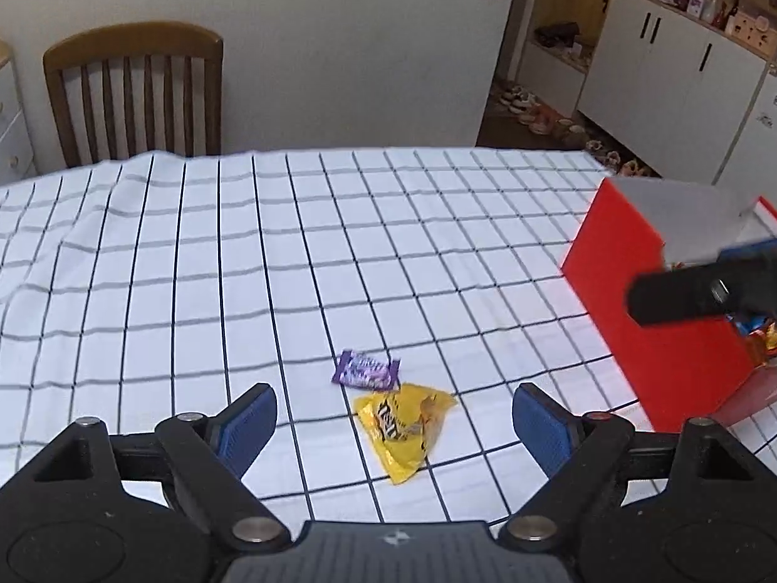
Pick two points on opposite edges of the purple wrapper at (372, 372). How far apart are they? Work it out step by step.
Actual span ≈ 4.2 cm
Opposite edges: (335, 366), (398, 377)
Span in the image = √((398 − 335)² + (377 − 366)²) = 64 px
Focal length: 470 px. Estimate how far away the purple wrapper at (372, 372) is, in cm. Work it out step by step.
Depth = focal length × actual span / span in the image = 470 × 4.2 / 64 = 30.8 cm
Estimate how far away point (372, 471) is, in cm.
25.7
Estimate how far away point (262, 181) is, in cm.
44.5
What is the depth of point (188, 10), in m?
0.823
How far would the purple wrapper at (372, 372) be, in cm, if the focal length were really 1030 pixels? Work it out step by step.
Depth = focal length × actual span / span in the image = 1030 × 4.2 / 64 = 67.6 cm
